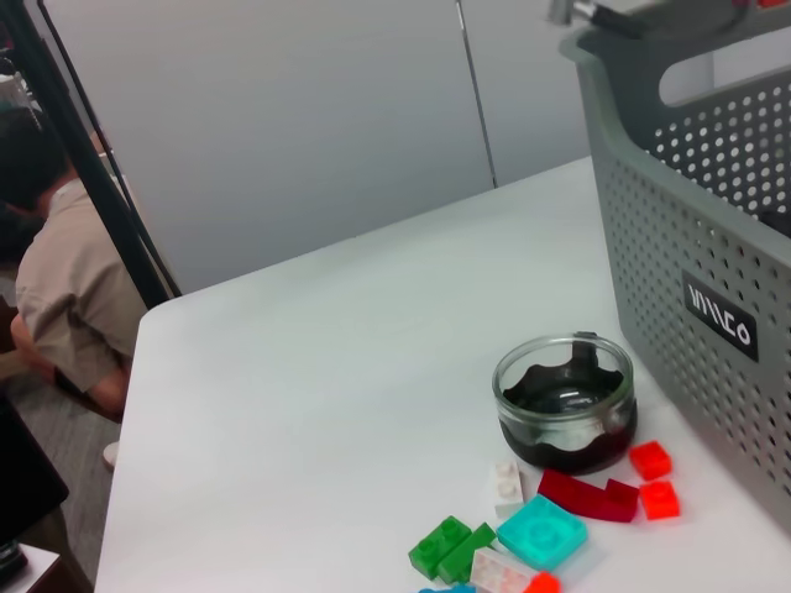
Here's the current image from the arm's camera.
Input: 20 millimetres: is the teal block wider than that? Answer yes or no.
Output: yes
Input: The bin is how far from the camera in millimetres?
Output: 290
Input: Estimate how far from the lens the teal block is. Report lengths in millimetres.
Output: 367
